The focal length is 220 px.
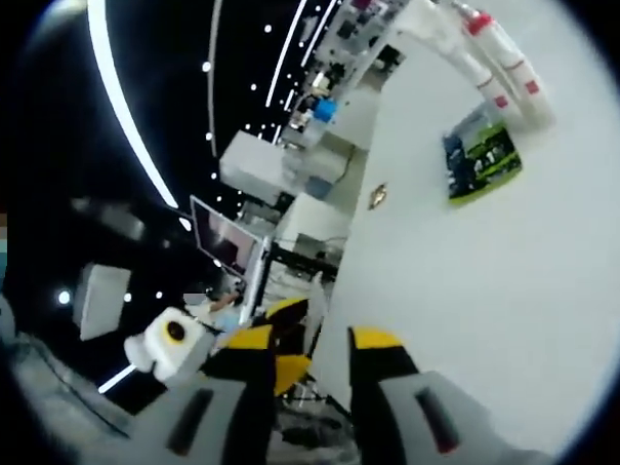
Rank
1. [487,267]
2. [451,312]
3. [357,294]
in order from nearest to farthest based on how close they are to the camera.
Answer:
[487,267] < [451,312] < [357,294]

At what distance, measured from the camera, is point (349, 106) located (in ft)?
7.39

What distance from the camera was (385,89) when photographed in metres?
0.74

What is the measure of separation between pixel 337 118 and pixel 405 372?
9.444 feet

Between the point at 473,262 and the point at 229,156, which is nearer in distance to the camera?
the point at 473,262

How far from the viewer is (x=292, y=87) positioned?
498.8 cm

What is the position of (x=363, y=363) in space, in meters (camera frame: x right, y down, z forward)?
(0.022, 0.055, 0.075)

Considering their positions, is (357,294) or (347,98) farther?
(347,98)

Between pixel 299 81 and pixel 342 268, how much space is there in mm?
6098

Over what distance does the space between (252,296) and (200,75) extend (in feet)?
11.12

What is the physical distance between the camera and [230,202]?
549.0 centimetres

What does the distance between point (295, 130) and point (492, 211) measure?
5.47m

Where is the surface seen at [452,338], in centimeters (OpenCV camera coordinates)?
(14.3, 10.6, 16.1)

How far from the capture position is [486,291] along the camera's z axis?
148 mm

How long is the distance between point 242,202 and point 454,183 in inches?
225.83

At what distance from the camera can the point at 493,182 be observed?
0.566 feet

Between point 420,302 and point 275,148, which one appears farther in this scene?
point 275,148

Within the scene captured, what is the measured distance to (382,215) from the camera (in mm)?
418

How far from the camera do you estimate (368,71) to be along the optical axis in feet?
7.33

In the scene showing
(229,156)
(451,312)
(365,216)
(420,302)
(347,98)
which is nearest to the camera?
(451,312)

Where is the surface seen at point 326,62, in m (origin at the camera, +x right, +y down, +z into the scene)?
(0.409, -4.408, 4.260)

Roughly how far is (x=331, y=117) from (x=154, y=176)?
2441 mm

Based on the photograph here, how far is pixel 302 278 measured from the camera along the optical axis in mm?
1857
